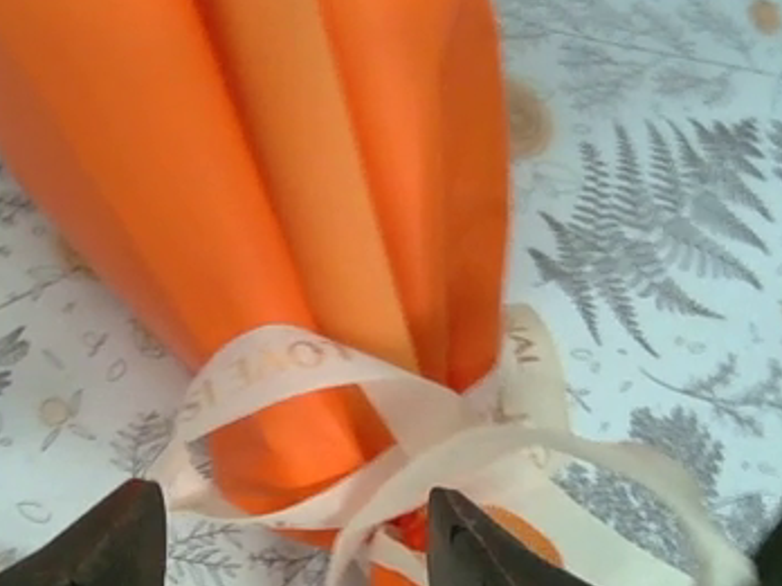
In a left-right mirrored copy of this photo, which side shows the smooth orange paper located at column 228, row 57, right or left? Right.
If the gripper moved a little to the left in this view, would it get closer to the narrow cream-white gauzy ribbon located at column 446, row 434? No.
